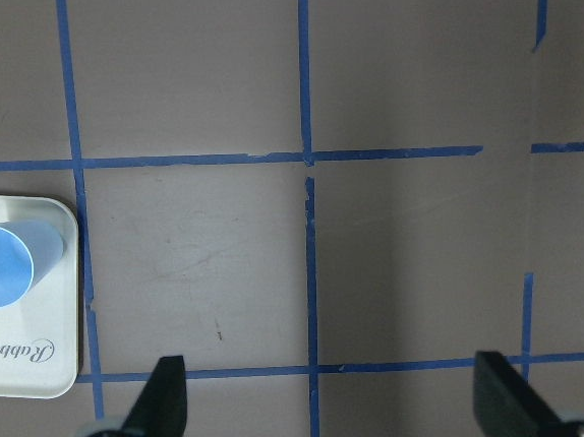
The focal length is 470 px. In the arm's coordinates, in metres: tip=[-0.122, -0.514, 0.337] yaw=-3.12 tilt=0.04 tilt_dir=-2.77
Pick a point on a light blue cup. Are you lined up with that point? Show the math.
Light blue cup: pixel (8, 256)
Spot straight below the gripper: (293, 216)
Offset right in the picture ≈ -0.297 m
Offset up in the picture ≈ -0.034 m
Picture right, in the arm's axes = (cos(yaw), sin(yaw)) = (cos(-3.12), sin(-3.12)) = (-1.000, -0.022)
Picture up, in the arm's axes = (-sin(yaw), cos(yaw)) = (0.022, -1.000)
Move = offset right × picture right + offset up × picture up = -0.297 × (-1.000, -0.022) + (-0.034) × (0.022, -1.000) = (0.296, 0.041) m
Goal = tip + move = (-0.122, -0.514) + (0.296, 0.041) = (0.174, -0.473) m
Distance to move = √(0.296² + 0.041²) = 0.299 m
Lined up (within 0.02 m)? 0.299 ≥ 0.02, so no
